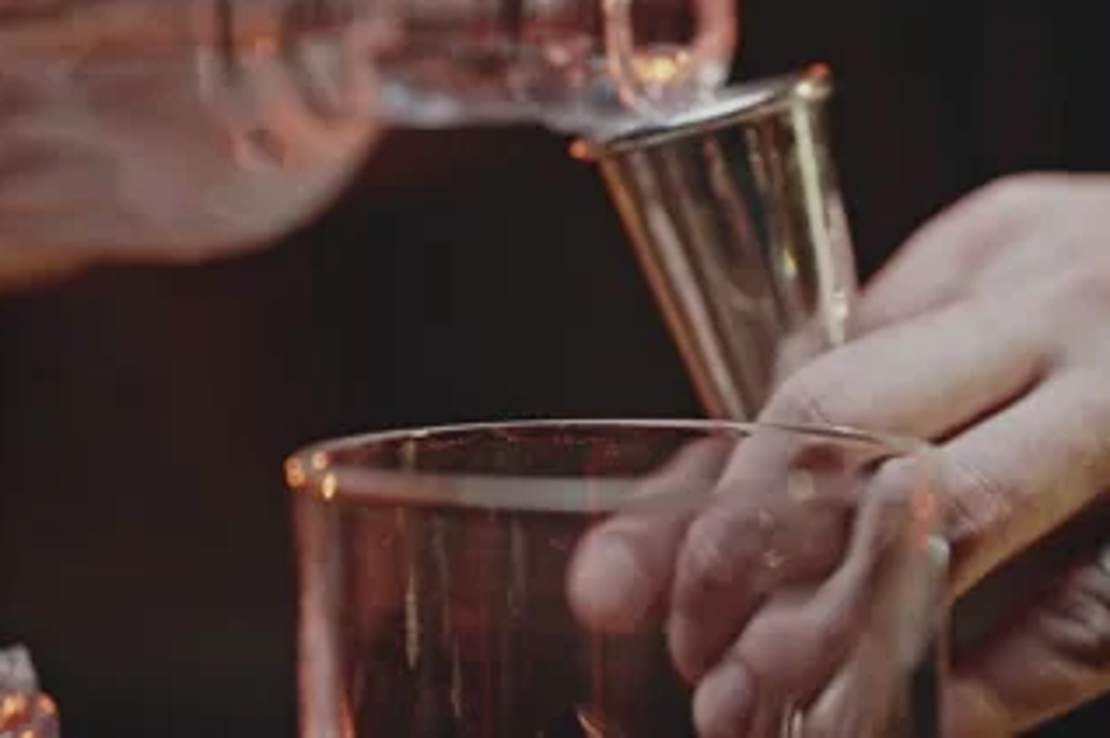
Prompt: How far off is the metal jigger from whoever took this picture? A rough figure will do. Spell it out.
Response: sixty centimetres

Prompt: I want to know how far the glass tumbler rim at (526, 487) is from the camera. A rough figure will do. Spell it out.
Response: forty-five centimetres

Prompt: Taking depth into account, what's the distance between the glass tumbler rim at (526, 487) and the metal jigger at (740, 232)? A rough figure will do. Spell it out.
Response: sixteen centimetres

Prompt: For the log: distance between point (257, 1) and point (1090, 288)? A rough figure will do. Spell it out.
Response: twenty-five centimetres

